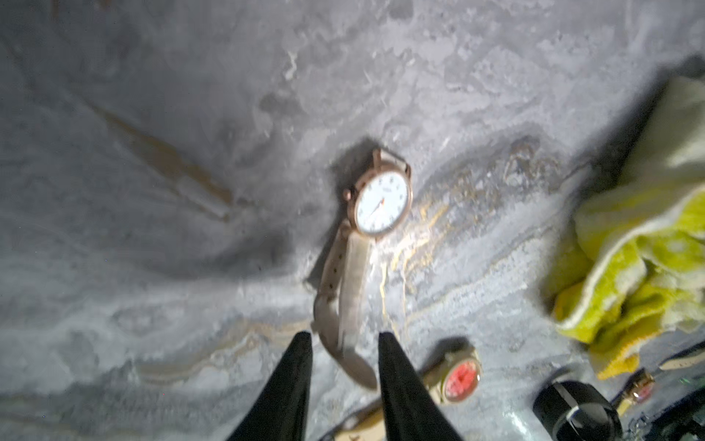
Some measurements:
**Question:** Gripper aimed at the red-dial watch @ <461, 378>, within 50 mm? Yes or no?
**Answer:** No.

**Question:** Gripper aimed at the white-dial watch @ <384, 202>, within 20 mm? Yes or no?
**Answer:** No.

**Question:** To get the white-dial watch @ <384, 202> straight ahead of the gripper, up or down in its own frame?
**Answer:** Up.

